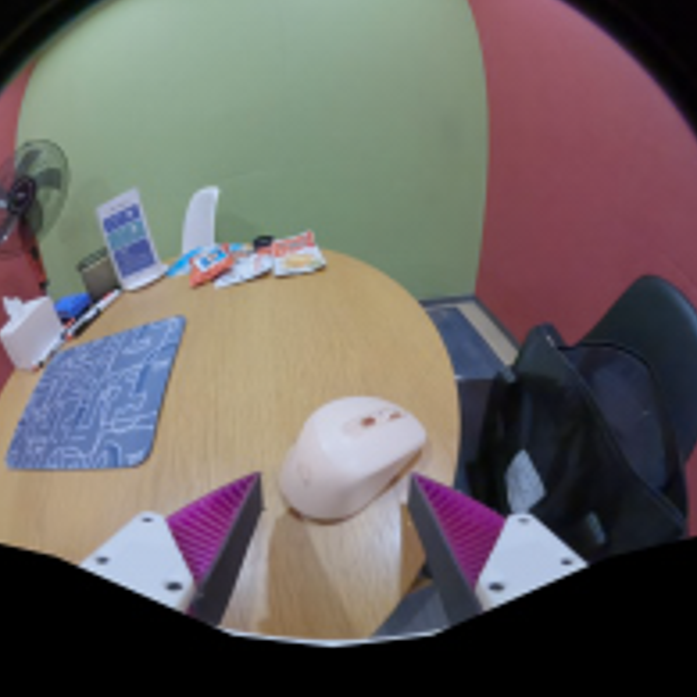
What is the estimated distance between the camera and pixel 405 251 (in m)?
1.49

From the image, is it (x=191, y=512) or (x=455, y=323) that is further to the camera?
(x=455, y=323)

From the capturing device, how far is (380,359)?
0.32 metres

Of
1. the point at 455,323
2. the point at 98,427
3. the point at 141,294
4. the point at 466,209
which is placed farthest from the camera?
the point at 455,323

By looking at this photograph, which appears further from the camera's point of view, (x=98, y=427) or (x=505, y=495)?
(x=505, y=495)

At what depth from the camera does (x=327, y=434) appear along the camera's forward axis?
0.647 feet

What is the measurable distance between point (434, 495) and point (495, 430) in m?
0.37

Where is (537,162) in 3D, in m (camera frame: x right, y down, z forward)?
(0.784, -0.769, 0.917)

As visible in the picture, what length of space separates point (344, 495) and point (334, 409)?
0.06 metres

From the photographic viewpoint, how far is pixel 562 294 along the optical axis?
103.5 cm

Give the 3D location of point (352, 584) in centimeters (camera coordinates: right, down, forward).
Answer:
(0.4, 14.7, 15.5)

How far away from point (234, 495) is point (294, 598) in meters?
0.10

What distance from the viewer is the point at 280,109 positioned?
0.95m

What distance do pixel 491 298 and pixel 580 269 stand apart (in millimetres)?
671

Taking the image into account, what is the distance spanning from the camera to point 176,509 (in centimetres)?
19.3

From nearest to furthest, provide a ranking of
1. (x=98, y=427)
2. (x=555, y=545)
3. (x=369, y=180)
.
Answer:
(x=555, y=545), (x=98, y=427), (x=369, y=180)

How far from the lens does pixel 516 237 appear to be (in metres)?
1.23

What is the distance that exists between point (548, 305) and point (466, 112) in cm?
96.6

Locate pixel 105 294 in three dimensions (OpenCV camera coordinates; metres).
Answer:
(-0.512, -0.122, 0.506)

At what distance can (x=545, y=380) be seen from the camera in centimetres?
34.9

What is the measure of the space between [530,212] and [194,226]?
1336 millimetres

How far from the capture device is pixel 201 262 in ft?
1.64

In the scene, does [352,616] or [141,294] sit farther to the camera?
[141,294]
